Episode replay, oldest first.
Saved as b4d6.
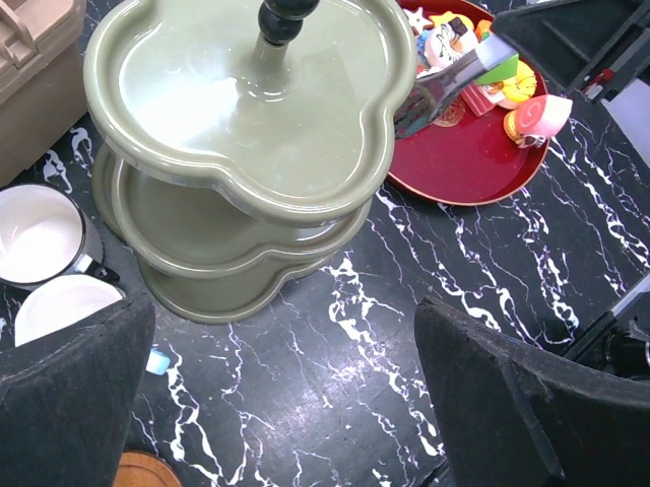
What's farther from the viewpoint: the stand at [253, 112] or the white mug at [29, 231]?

The white mug

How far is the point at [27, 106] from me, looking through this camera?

35.3 cm

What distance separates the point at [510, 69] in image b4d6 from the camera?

55.4 cm

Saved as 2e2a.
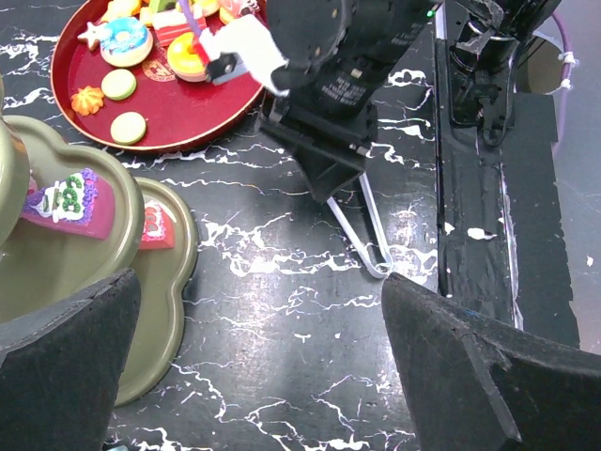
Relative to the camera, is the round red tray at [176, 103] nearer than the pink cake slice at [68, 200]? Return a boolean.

False

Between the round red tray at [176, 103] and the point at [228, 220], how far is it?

17.4 cm

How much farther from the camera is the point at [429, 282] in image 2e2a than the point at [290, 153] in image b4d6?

16.7 cm

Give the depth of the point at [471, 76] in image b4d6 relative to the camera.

35.1 cm

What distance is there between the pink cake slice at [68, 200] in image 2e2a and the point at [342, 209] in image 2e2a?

27.6 cm

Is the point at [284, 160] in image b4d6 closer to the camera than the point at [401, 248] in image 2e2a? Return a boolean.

True

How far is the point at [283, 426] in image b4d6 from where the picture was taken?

45.6 cm

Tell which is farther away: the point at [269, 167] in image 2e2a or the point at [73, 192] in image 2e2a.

The point at [269, 167] in image 2e2a

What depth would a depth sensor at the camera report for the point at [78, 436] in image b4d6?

9.1 cm

